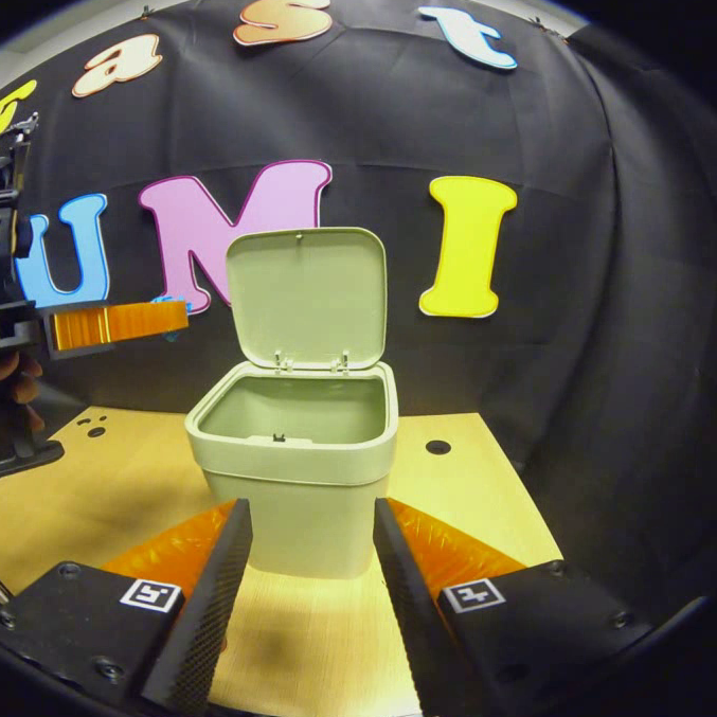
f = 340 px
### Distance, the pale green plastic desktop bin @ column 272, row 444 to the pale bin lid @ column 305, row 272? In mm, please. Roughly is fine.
about 226 mm

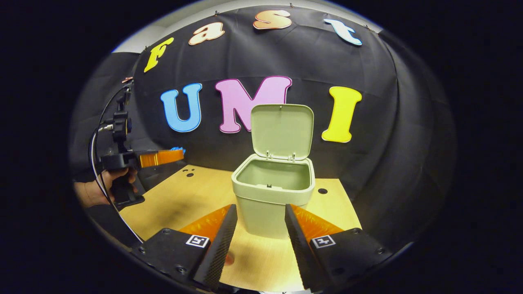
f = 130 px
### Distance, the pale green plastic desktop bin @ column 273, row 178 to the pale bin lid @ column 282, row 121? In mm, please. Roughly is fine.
about 246 mm

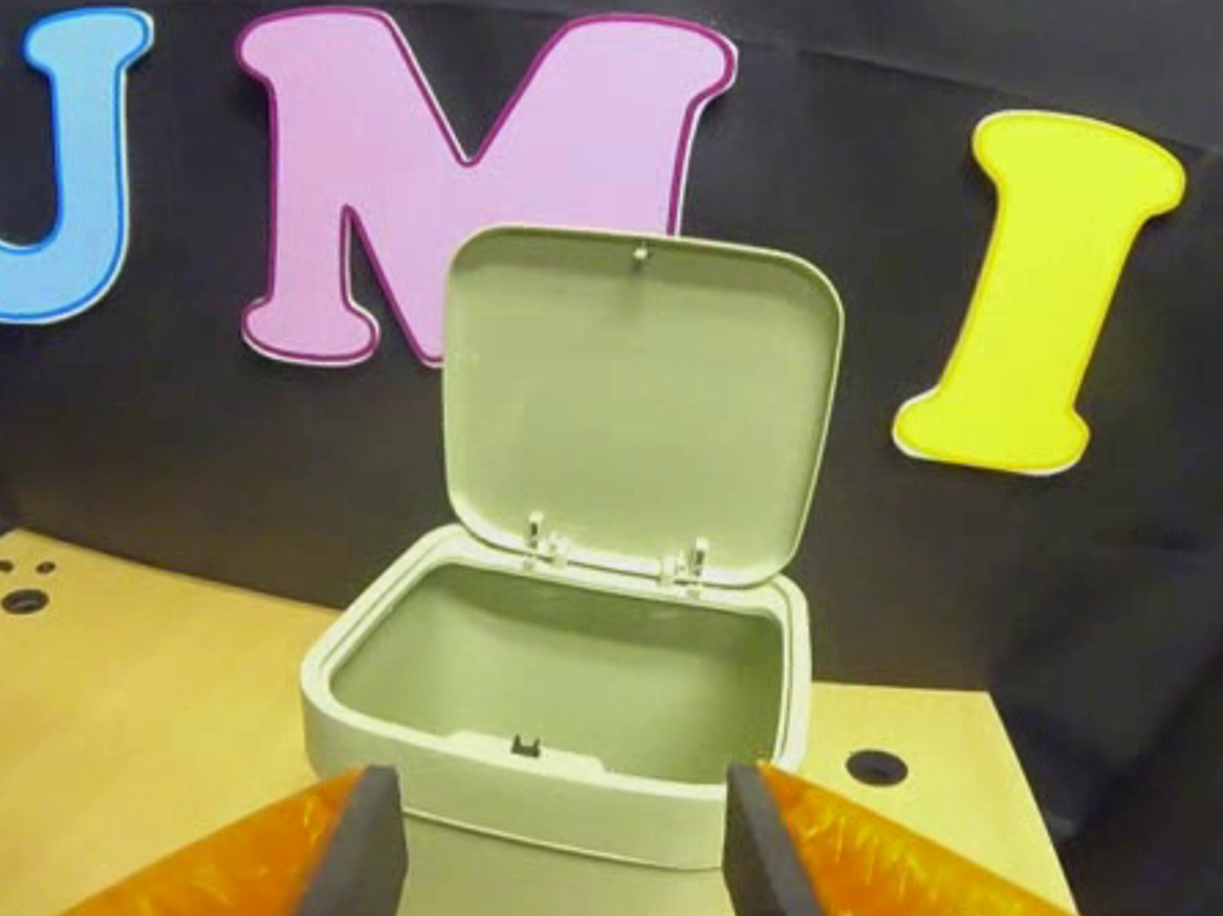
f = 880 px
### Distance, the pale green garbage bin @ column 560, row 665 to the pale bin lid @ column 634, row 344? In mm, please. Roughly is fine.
about 232 mm

